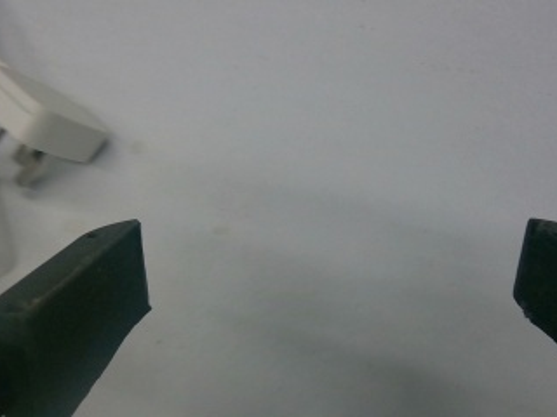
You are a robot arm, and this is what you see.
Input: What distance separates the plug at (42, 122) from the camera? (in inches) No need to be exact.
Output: 5 inches
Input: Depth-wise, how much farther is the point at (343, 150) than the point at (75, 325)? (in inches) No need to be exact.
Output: 4 inches
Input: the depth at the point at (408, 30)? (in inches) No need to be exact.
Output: 8 inches
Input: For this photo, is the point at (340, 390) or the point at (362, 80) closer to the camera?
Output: The point at (340, 390)
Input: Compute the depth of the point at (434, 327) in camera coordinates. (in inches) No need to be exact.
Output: 5 inches
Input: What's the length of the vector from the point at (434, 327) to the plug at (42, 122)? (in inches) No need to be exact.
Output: 6 inches
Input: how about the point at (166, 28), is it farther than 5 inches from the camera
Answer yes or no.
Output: Yes
